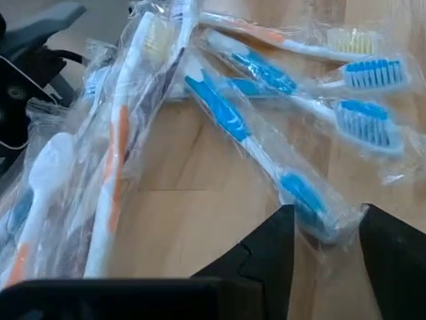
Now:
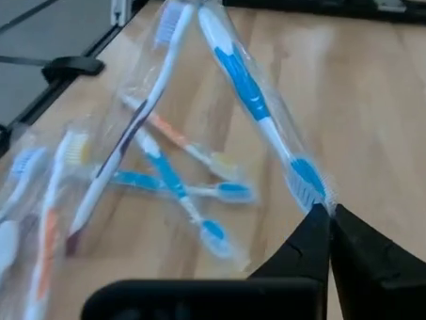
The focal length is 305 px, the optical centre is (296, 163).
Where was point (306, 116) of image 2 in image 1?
out of view
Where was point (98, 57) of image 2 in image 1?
out of view
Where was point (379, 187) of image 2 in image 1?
out of view
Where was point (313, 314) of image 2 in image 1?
on the gripper
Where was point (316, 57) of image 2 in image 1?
out of view
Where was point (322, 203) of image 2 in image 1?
on the gripper
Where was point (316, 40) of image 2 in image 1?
out of view
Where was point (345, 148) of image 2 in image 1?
out of view
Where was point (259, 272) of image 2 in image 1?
on the gripper
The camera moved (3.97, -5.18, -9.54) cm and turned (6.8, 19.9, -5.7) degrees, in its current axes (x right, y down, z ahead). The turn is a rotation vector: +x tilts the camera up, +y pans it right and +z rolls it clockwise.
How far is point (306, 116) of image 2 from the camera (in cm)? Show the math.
Same point in image 1: out of view, so can't triangulate
Estimated depth ~ 33.4 cm
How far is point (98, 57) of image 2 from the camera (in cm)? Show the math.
Same point in image 1: out of view, so can't triangulate
Estimated depth ~ 37.5 cm
